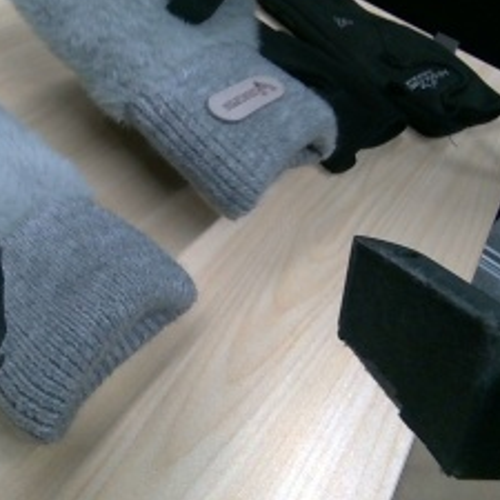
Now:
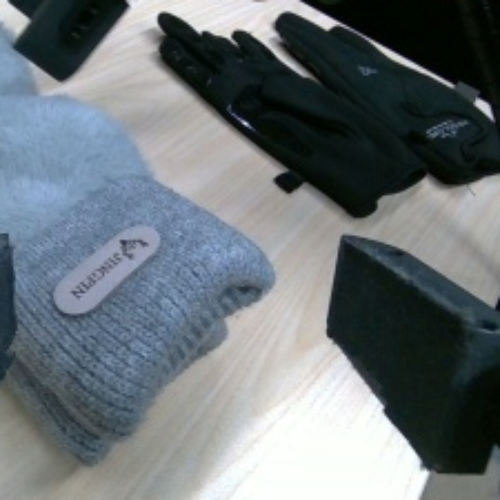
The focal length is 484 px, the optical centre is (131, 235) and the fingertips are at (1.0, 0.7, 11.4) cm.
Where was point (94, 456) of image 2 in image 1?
[49, 433]
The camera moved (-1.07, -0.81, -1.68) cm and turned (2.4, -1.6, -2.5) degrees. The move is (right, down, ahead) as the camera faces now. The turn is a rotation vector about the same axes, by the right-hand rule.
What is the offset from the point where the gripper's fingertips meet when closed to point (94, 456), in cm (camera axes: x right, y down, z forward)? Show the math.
Match in image 1: (49, 433)
Lens distortion: small
Corrected for the turn = (49, 433) rotated by (-2.4, 1.6, 2.5) degrees = (52, 453)
Parallax in x = 52 − 94 = -42 px
Pixels from centre = 52 − 131 = -79 px
Depth = (focal length × move right − pixels from centre × move ahead) / parallax = (484 × (-1.07) − (-79) × (-1.68)) / (-42) = (-517.88 − 132.72) / (-42) = -650.6 / (-42) = 15.5 cm
Right of the camera = (x − centre x) × depth / focal length = (94 − 131) × 15.5 / 484 = -1.2 cm
Down from the camera = (y − centre y) × depth / focal length = (456 − 235) × 15.5 / 484 = 7.1 cm
From the fingertips = (right, down, depth) − fingertips = (-1.2, 7.1, 15.5) − (1.0, 0.7, 11.4) = (-2.2, 6.4, 4.1) cm
Between the fingers? no
